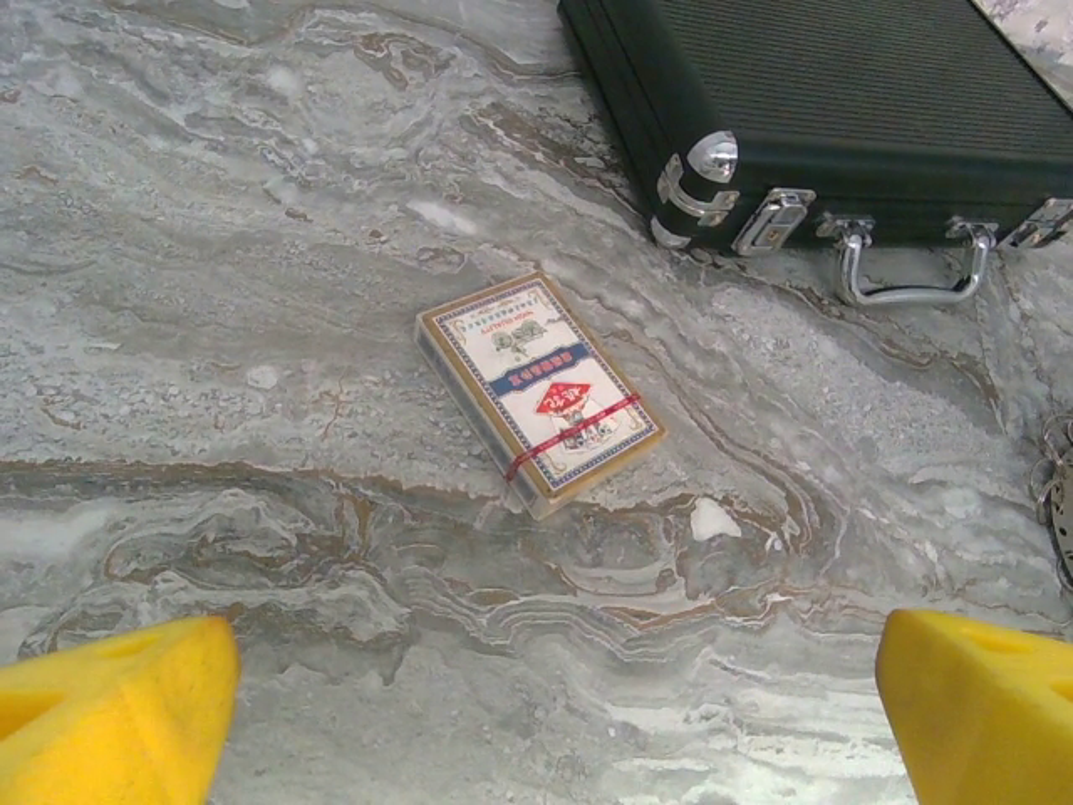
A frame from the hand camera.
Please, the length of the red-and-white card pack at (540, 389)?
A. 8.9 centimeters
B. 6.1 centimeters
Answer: A.
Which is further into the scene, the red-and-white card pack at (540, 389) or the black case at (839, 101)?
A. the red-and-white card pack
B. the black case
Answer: B.
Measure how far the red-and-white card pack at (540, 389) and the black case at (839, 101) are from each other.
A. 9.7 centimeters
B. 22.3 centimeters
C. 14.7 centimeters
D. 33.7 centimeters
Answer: B.
